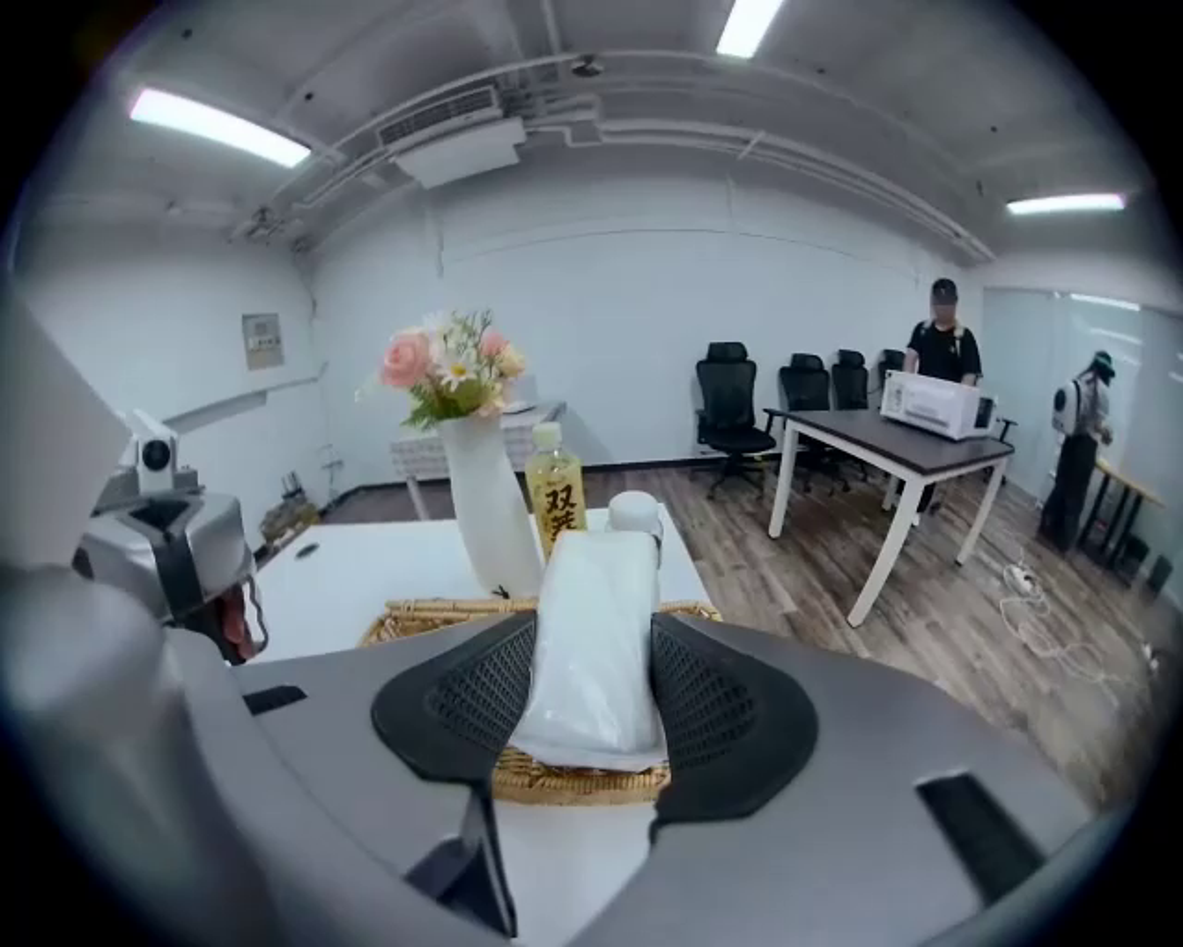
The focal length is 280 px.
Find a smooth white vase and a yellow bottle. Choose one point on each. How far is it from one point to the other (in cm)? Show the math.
Smooth white vase: pixel (485, 504), depth ≈ 29.9 cm
Yellow bottle: pixel (555, 492), depth ≈ 28.8 cm
Difference in the image plane ≈ 8.3 cm
Depth difference = 29.9 − 28.8 = 1.1 cm
Distance = √(difference in the image plane² + depth difference²) = √(8.3² + 1.1²) = 8.4 cm
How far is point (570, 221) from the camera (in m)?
1.71
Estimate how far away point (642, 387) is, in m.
2.23
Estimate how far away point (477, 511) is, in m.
0.30
